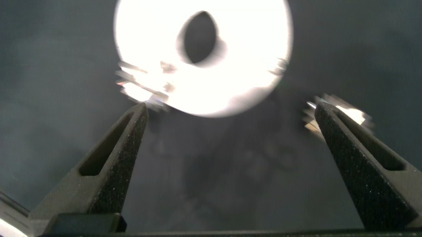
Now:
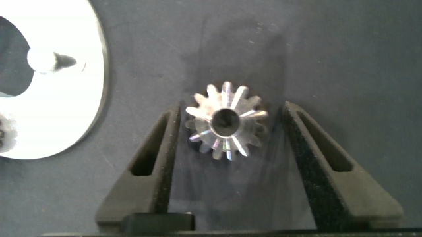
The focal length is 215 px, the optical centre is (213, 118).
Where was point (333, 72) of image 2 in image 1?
[391, 112]
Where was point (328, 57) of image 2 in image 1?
[392, 103]
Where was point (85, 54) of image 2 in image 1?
[262, 57]
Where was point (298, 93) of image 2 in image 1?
[369, 118]
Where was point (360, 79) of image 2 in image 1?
[402, 119]
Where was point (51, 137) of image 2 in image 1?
[210, 101]
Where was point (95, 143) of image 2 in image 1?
[233, 113]
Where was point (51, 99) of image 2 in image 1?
[223, 77]
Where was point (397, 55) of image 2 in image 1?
out of view
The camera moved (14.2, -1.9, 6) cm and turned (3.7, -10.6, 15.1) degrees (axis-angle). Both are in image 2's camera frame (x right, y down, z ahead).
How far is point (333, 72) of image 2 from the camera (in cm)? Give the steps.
In image 1: (391, 112)
Lens distortion: small
Corrected for the turn = (391, 112) rotated by (-3.7, 10.6, -15.1) degrees = (461, 65)
Shift in x = 461 - 333 = 128 px
Pixels from centre = 461 - 213 = 248 px
Depth = (focal length * move right - pixels from centre * move ahead) / shift = (215 * 14.2 - 248 * 6) / 128 = (3053 - 1488) / 128 = 1565 / 128 = 12.2 cm
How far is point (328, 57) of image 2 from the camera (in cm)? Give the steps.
In image 1: (392, 103)
Lens distortion: small
Corrected for the turn = (392, 103) rotated by (-3.7, 10.6, -15.1) degrees = (458, 55)
Shift in x = 458 - 328 = 130 px
Pixels from centre = 458 - 213 = 245 px
Depth = (focal length * move right - pixels from centre * move ahead) / shift = (215 * 14.2 - 245 * 6) / 130 = (3053 - 1470) / 130 = 1583 / 130 = 12.2 cm
